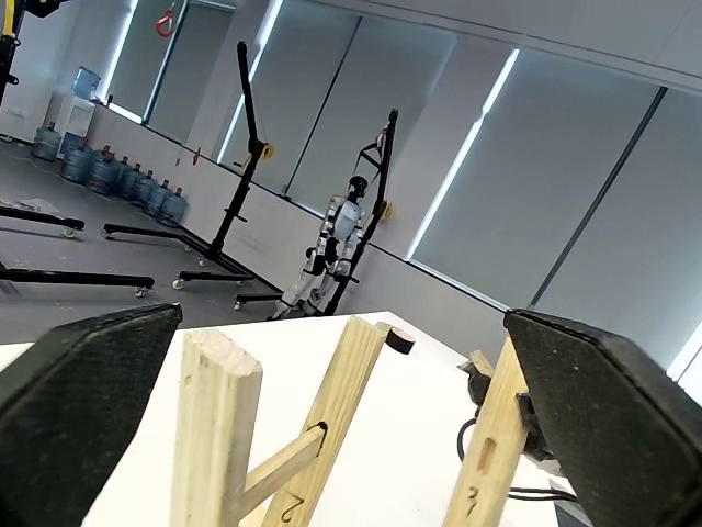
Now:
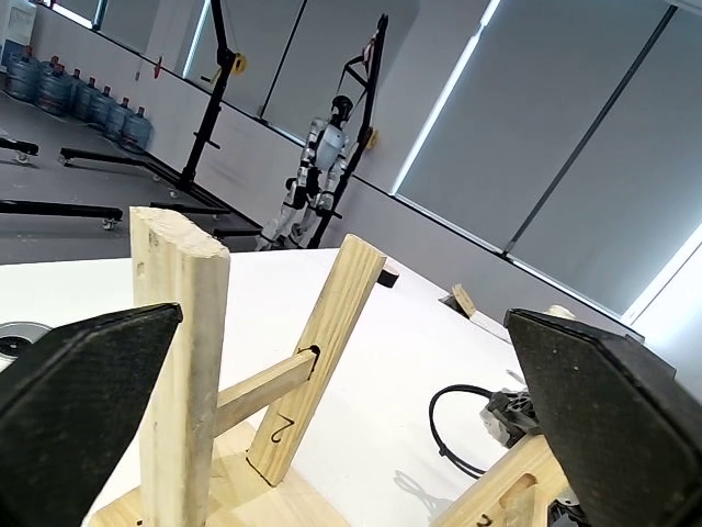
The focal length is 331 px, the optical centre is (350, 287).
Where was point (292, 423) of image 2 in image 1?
[302, 501]
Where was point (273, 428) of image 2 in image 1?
[283, 507]
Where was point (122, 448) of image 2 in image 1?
on the gripper
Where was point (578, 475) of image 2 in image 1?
on the gripper
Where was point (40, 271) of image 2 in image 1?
hidden
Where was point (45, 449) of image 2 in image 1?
on the gripper
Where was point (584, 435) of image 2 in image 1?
on the gripper
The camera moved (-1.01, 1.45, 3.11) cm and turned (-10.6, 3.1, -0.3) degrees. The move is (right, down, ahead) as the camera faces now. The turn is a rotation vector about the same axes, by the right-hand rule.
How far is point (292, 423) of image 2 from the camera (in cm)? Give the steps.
Match in image 1: (302, 501)
Lens distortion: small
With the camera's turn undone = (302, 501) rotated by (10.6, -3.1, 0.3) degrees = (288, 424)
Disparity in x = 288 − 292 = -4 px, too small to triangulate
Depth ≈ 25.0 cm
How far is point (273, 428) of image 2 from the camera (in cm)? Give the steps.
Match in image 1: (283, 507)
Lens distortion: small
With the camera's turn undone = (283, 507) rotated by (10.6, -3.1, 0.3) degrees = (271, 429)
Disparity in x = 271 − 273 = -2 px, too small to triangulate
Depth ≈ 25.7 cm
